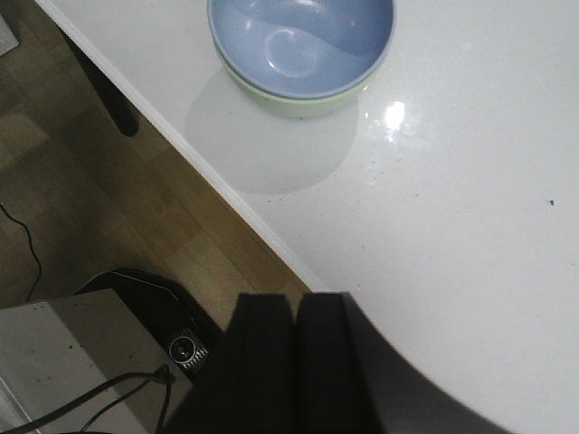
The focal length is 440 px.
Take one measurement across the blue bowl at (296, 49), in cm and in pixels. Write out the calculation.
True size ≈ 12.0 cm
Edges: (217, 49), (384, 49)
Size in pixels = 384 − 217 = 167 px
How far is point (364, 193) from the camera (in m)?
0.351
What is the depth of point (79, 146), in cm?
123.8
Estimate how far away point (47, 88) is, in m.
1.296
